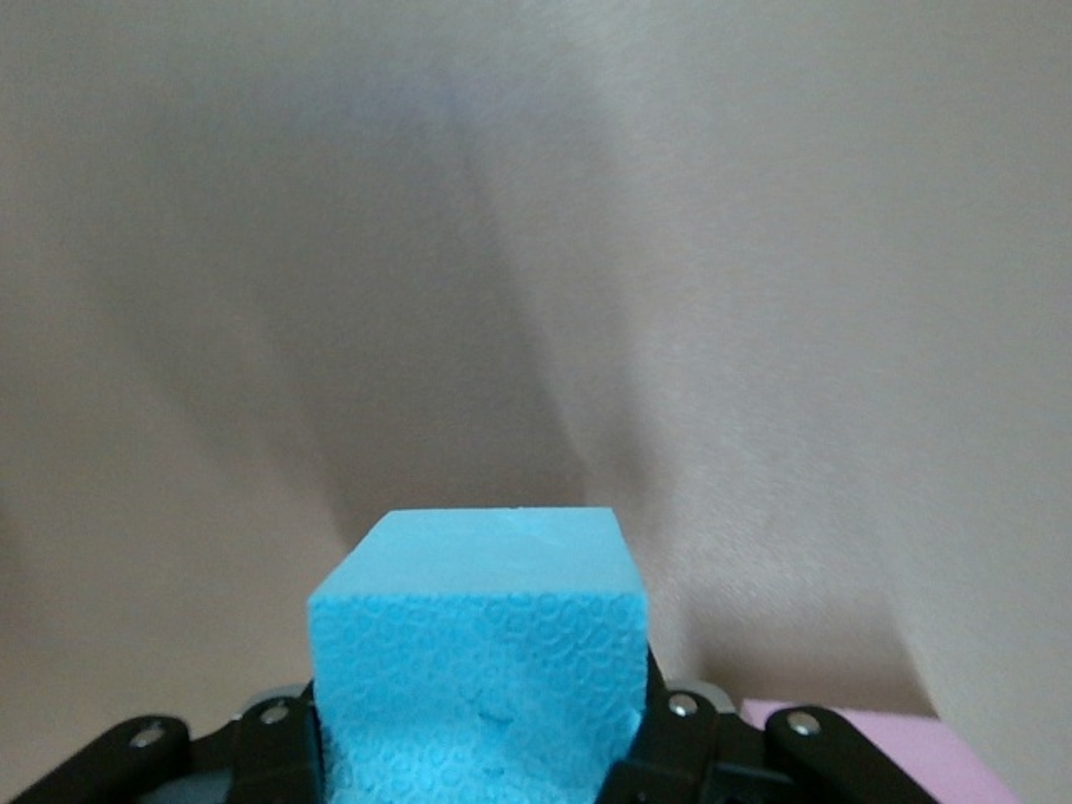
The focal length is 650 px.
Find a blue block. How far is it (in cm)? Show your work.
Position in the image: (478, 637)
Edges: (312, 656), (645, 656)
Size in pixels = 645 - 312 = 333 px
Real size: about 5.8 cm
Depth = focal length * real size / size in pixels = 650 * 5.8 / 333 = 11.3 cm
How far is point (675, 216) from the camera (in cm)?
18.1
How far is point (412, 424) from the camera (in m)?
0.192
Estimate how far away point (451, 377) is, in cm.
19.0
